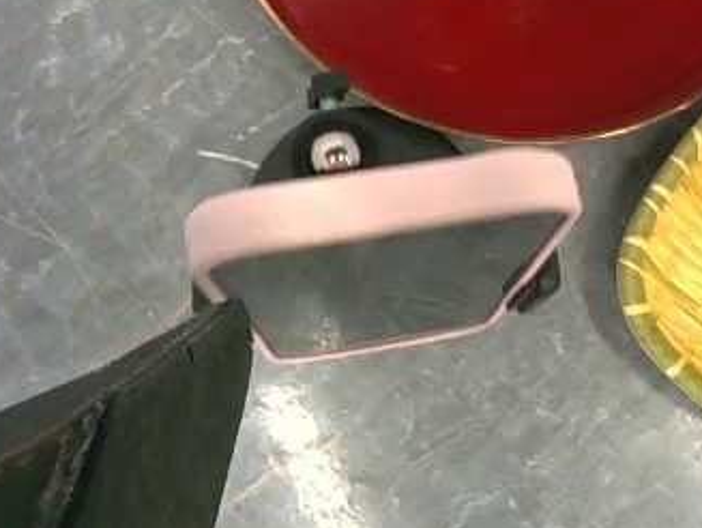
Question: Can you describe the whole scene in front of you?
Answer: A black object with a pink rim and a shiny silver ball sits on a grey, marble-like surface. Part of a red dish with a gold edge is at the top, and part of a yellow and green striped item is at the right. A dark gripper finger reaches in from the lower left.

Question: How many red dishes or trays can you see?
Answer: Just one.

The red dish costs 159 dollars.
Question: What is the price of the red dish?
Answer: The red dish costs 159 dollars.

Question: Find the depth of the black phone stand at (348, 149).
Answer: 23.6 cm

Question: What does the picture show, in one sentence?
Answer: It shows a pink-rimmed black object on a grey surface, with a red dish and a yellow and green item partly in view and a dark gripper finger close by.

